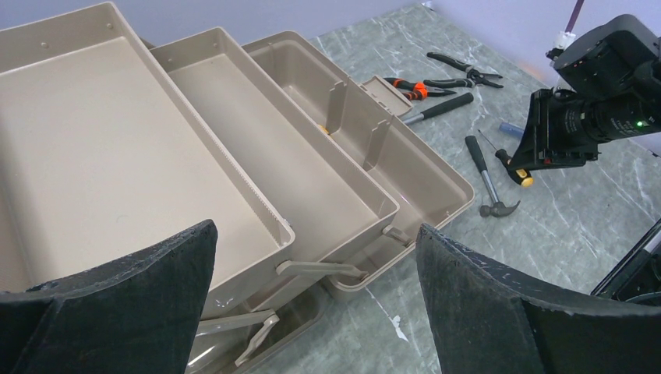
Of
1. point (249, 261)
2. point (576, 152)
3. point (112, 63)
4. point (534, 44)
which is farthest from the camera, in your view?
point (534, 44)

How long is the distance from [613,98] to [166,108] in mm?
459

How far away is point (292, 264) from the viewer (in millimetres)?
247

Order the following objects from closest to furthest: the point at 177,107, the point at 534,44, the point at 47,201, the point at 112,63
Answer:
the point at 47,201
the point at 177,107
the point at 112,63
the point at 534,44

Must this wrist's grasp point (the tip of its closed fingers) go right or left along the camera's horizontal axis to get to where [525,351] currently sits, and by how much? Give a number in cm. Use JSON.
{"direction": "right", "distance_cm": 4.5}

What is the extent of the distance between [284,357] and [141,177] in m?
0.258

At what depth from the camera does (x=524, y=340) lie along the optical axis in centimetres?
6.5

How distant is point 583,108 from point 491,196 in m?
0.192

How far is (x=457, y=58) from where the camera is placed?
75.6 cm

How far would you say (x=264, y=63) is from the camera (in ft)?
1.939

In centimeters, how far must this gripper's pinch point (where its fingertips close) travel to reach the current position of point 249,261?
11.9

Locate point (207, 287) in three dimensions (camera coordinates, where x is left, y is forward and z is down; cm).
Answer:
(5.0, 13.8, 4.1)

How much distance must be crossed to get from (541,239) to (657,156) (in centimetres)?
36.2

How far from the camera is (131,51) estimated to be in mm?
388

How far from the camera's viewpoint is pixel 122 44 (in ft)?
1.294

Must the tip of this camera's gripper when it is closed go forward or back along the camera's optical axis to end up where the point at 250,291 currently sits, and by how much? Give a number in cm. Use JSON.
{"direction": "forward", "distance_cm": 8.7}

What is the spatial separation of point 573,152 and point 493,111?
0.261m

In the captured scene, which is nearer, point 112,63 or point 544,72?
point 112,63

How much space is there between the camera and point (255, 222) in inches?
10.60

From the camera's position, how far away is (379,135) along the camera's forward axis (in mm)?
496

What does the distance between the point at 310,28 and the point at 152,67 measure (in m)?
0.484

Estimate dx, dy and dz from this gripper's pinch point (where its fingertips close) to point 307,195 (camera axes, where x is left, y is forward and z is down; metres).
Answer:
(0.019, 0.225, -0.010)

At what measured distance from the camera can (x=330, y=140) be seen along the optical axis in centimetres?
38.3

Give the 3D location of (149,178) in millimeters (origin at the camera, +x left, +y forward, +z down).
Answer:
(158, 293, -10)

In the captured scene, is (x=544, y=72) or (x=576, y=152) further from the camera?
(x=544, y=72)

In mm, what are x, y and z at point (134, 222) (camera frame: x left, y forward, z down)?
(158, 270, 27)

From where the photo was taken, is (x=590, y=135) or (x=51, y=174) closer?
(x=51, y=174)
